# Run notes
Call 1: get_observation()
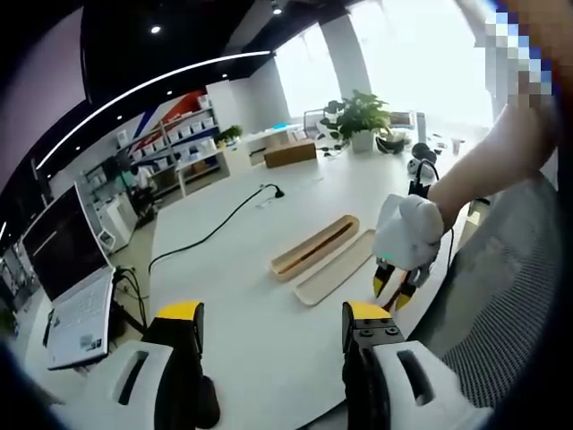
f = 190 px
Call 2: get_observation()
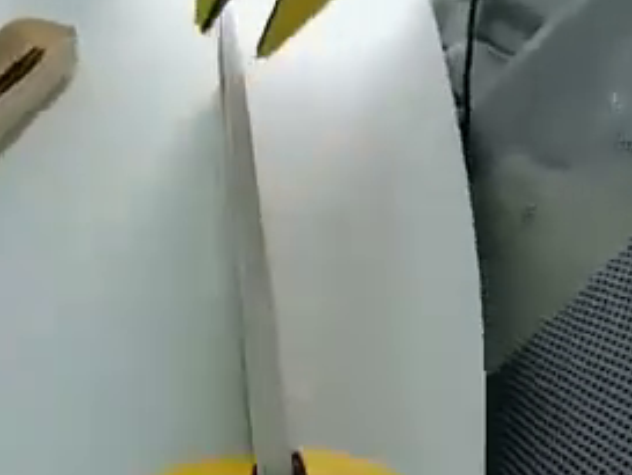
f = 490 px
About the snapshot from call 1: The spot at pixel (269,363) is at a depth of 0.23 m.
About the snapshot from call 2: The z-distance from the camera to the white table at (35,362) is 0.14 m.
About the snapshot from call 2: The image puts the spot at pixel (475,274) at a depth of 0.23 m.
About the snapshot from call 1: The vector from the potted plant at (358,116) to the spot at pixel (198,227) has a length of 0.96 m.
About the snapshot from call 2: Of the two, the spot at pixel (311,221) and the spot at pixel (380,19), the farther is the spot at pixel (380,19).
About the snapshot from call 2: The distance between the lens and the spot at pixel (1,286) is 0.15 m.
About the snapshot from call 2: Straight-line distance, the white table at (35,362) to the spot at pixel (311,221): 0.13 m.
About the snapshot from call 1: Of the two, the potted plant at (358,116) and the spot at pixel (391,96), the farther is the spot at pixel (391,96).
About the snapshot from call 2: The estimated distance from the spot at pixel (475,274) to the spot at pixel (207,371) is 0.14 m.
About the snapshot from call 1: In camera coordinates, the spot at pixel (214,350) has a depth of 0.26 m.
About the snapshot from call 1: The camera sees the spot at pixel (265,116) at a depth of 5.00 m.
